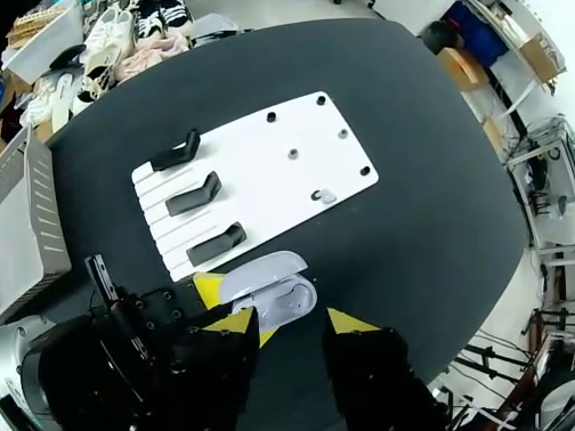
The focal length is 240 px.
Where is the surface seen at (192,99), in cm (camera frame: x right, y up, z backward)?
(-13.9, 16.9, -30.3)

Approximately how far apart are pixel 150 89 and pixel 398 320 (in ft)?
1.690

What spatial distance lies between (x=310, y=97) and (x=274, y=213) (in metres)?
0.181

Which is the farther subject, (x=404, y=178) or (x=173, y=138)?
(x=404, y=178)

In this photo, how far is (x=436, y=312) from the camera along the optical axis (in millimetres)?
311

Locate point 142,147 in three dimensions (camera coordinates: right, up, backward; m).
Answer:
(-0.201, 0.095, -0.280)

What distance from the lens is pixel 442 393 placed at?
1.008 m

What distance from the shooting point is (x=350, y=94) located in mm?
346

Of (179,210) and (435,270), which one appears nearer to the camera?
(179,210)

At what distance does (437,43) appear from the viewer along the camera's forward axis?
1462 mm

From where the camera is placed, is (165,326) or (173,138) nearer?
(165,326)

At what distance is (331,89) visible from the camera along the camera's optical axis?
0.341 m

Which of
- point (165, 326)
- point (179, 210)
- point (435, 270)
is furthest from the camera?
point (435, 270)

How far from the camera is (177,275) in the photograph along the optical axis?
0.844 feet

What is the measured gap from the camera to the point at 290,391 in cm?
25.8

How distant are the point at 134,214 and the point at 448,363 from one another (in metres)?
0.557

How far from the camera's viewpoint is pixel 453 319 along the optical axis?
0.314 m

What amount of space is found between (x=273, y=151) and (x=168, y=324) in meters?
0.236

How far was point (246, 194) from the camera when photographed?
28.4 cm

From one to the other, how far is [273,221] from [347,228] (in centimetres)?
9.8

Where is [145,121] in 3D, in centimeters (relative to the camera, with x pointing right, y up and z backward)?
(-20.6, 13.7, -28.7)

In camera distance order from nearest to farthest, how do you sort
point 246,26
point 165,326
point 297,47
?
1. point 165,326
2. point 297,47
3. point 246,26

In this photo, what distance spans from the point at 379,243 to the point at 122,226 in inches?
13.55
